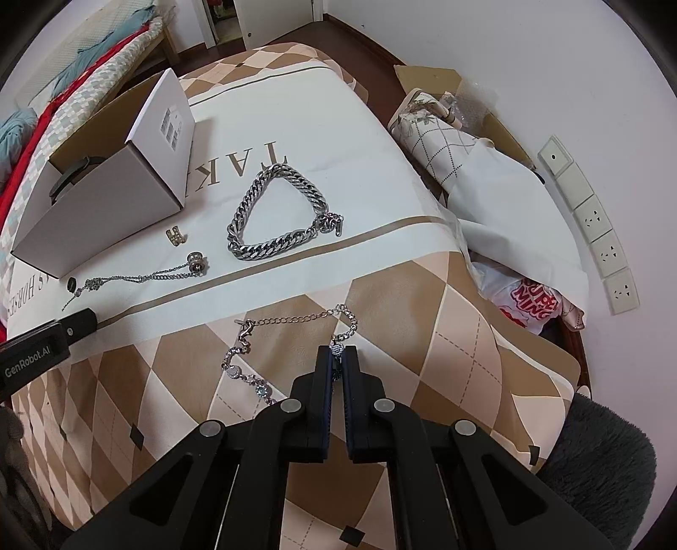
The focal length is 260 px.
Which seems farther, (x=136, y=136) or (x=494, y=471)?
(x=136, y=136)

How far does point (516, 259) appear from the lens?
0.43 m

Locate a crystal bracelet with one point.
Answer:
(234, 372)

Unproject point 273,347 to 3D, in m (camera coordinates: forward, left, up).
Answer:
(0.132, 0.033, -0.032)

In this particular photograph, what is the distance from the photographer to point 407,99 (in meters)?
0.56

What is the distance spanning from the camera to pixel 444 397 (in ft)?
0.39

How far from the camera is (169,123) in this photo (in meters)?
0.14

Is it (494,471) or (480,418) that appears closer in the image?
(494,471)

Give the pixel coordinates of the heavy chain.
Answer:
(275, 211)

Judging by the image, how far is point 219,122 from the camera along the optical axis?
19.0 centimetres

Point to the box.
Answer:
[105, 199]

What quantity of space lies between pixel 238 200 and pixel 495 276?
53.5 centimetres

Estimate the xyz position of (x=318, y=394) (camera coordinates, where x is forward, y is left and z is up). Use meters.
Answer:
(0.083, 0.006, -0.036)

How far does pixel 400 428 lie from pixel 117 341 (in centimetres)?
18.4

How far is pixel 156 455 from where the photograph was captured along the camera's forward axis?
0.363 feet

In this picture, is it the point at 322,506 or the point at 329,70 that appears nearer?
the point at 322,506

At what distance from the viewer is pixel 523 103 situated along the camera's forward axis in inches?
16.63

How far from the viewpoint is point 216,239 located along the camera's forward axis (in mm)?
152

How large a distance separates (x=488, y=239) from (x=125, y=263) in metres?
0.56

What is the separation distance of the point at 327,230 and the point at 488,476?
141 mm
